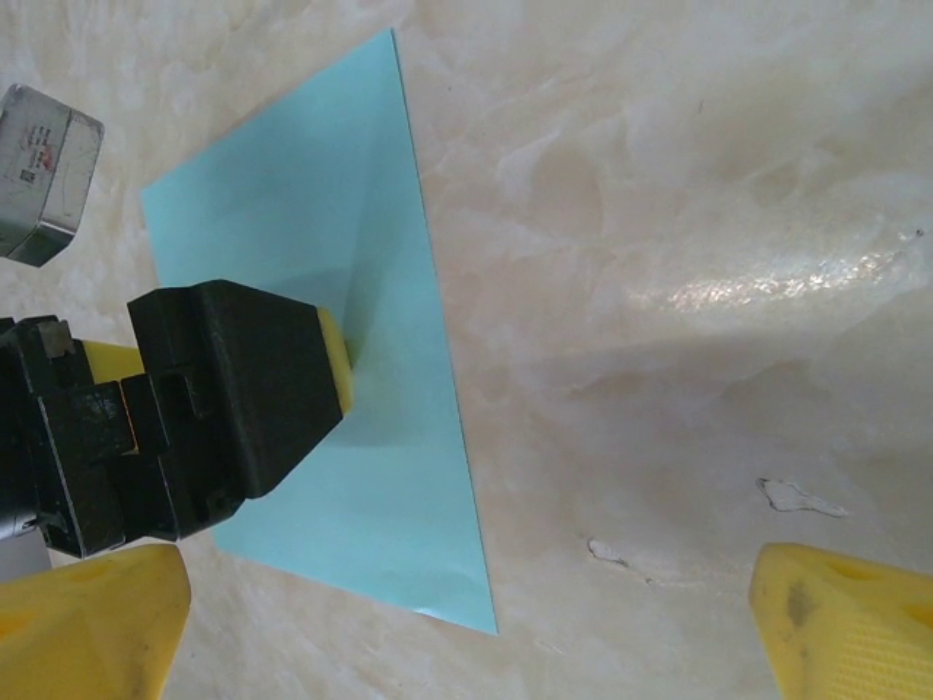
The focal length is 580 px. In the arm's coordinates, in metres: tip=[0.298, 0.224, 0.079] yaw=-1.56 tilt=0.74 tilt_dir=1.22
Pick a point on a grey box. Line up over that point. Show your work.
Grey box: at (43, 175)
Spot straight below the gripper: (647, 451)
Gap right in the picture ≈ -0.150 m
Gap up in the picture ≈ 0.072 m
Picture right, in the arm's axes = (cos(yaw), sin(yaw)) = (cos(-1.56), sin(-1.56)) = (0.011, -1.000)
Picture up, in the arm's axes = (-sin(yaw), cos(yaw)) = (1.000, 0.011)
Move = gap right × picture right + gap up × picture up = -0.150 × (0.011, -1.000) + 0.072 × (1.000, 0.011) = (0.070, 0.151) m
Target = tip + move = (0.298, 0.224) + (0.070, 0.151) = (0.368, 0.375) m
Length of the move = √(0.070² + 0.151²) = 0.166 m
Lined up to begin with (within 0.02 m)? 0.166 ≥ 0.02, so no
